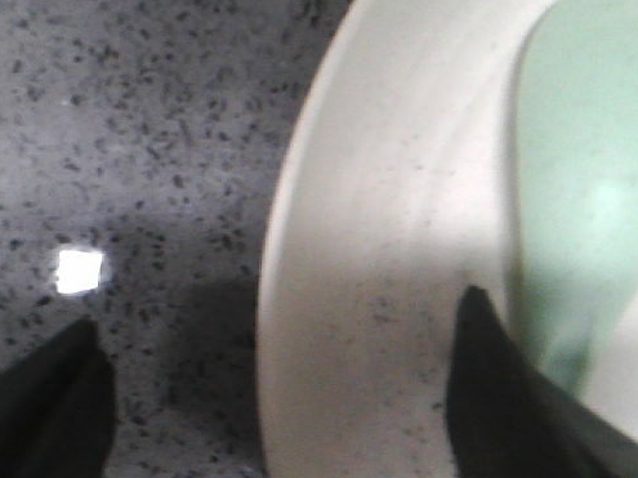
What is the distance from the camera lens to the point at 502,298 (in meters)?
0.138

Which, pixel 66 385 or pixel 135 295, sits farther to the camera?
pixel 135 295

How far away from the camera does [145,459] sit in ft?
0.449

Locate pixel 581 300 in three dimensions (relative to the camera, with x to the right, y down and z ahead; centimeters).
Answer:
(5.1, 1.2, 12.7)

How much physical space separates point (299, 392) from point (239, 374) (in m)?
0.019

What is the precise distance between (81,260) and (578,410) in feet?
0.317

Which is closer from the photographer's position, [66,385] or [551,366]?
[66,385]

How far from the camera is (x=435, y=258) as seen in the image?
0.135m

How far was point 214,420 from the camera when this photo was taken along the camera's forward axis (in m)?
0.137

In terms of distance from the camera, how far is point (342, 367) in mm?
130

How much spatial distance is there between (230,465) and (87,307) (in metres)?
0.046

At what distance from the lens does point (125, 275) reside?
13.2 centimetres

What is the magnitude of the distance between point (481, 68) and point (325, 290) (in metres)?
0.054

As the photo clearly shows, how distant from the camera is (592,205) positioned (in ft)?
0.403

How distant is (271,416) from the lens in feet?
0.396

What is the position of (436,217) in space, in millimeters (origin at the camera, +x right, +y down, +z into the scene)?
(25, -5, 134)

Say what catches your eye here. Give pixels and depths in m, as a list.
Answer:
- plate [397, 275]: 0.134 m
- green spoon [603, 170]: 0.122 m
